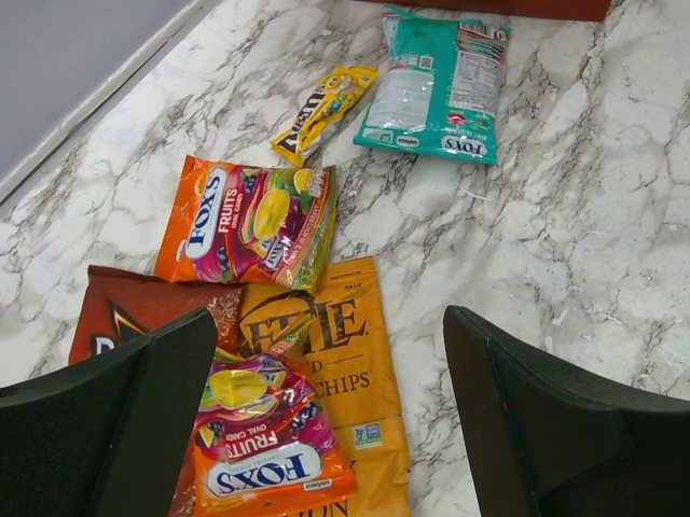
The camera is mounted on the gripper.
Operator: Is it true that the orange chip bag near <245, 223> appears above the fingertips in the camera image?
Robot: Yes.
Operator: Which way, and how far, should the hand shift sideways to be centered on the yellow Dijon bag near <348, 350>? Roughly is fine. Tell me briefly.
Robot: For the yellow Dijon bag near <348, 350>: 8 mm to the right.
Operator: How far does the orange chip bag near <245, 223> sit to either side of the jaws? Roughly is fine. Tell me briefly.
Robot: For the orange chip bag near <245, 223>: 88 mm to the left.
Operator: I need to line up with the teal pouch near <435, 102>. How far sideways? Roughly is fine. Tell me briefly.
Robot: Probably 92 mm to the right.
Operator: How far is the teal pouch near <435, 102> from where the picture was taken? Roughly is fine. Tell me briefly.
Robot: It's about 400 mm away.
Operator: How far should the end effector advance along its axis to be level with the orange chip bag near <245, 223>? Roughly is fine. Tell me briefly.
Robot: 201 mm forward.
